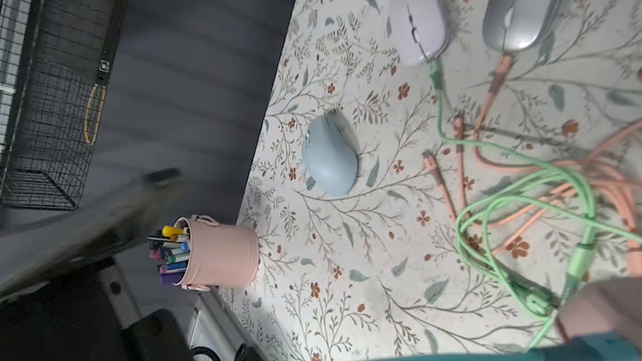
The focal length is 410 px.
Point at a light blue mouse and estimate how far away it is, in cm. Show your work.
Pixel: (331, 158)
Opposite edges: (308, 128), (350, 189)
Size in pixels = sqrt((350 - 308)**2 + (189 - 128)**2) = 74 px
True size ~ 9.3 cm
Distance = focal length * true size / size in pixels = 410 * 9.3 / 74 = 51.5 cm
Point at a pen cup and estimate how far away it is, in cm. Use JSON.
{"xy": [225, 250], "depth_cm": 61.3}
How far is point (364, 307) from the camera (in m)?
0.452
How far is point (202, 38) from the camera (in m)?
0.668
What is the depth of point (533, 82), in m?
0.338
